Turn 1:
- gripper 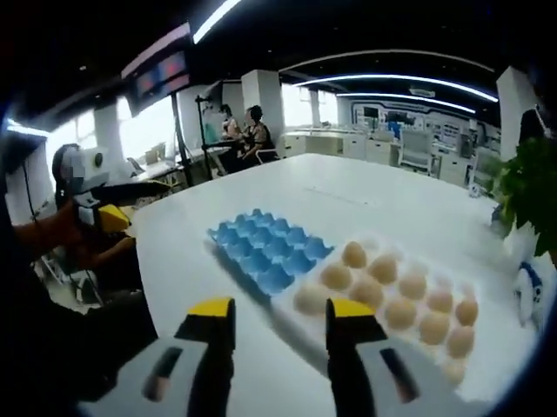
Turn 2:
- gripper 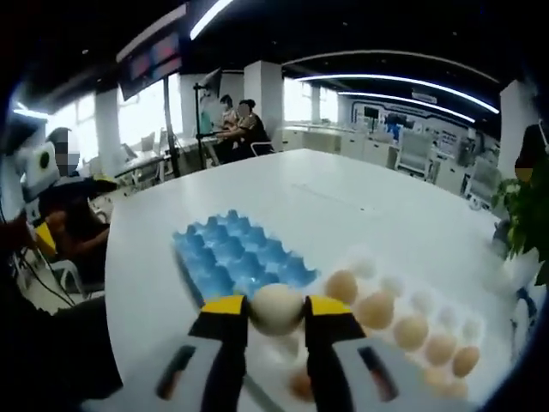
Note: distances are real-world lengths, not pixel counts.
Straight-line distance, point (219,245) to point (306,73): two hundred forty-three inches.
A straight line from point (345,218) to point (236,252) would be ten inches long.
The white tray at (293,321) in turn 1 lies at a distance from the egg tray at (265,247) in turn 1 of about six inches.
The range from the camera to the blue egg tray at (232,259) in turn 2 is ten inches.
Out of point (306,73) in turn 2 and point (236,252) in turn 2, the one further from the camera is point (306,73) in turn 2.
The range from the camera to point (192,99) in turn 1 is one hundred forty-four inches.
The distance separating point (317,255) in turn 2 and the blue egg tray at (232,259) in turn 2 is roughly six inches.
